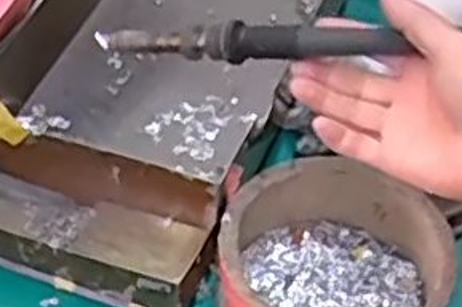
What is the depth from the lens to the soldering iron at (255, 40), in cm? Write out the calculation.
Edge pixels: (97, 42), (409, 42)
Actual size parallel to the image plane ~ 16.1 cm
Size in the image = 409 - 97 = 312 px
Focal length ~ 930 px
Distance from the camera = focal length * actual size / size in the image = 930 * 16.1 / 312 = 48.0 cm
